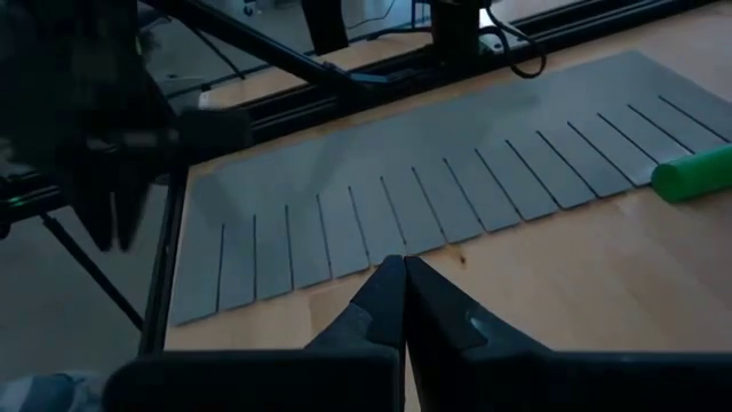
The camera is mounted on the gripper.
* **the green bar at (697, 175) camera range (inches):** 10.9
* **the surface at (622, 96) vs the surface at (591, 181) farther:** surface at (622, 96)
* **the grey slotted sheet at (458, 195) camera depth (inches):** 13.3
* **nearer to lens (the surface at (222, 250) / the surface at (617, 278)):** surface at (617, 278)
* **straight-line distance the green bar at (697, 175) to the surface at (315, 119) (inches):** 14.5
